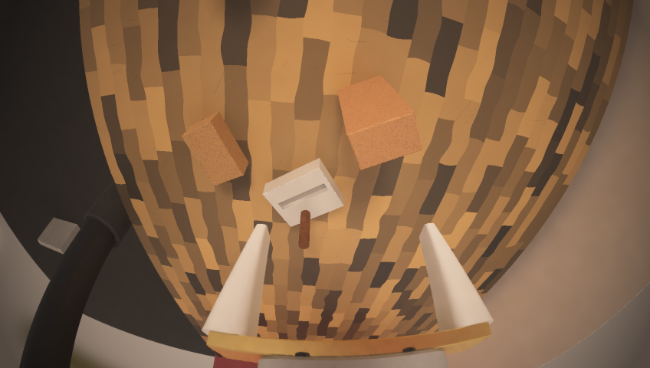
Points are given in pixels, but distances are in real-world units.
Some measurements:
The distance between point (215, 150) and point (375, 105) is 16.9 cm.
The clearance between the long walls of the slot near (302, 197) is 1.1 cm.
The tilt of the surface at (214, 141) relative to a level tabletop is 0 deg.
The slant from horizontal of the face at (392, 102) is 90 deg.
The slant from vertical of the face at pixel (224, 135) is 0 deg.
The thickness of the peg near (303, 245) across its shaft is 1.2 cm.
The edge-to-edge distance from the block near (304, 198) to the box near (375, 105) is 6.0 cm.
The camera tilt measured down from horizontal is 53 deg.
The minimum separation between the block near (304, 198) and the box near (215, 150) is 3.6 cm.
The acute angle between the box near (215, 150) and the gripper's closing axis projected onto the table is 70 deg.
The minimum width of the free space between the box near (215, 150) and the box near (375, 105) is 12.5 cm.
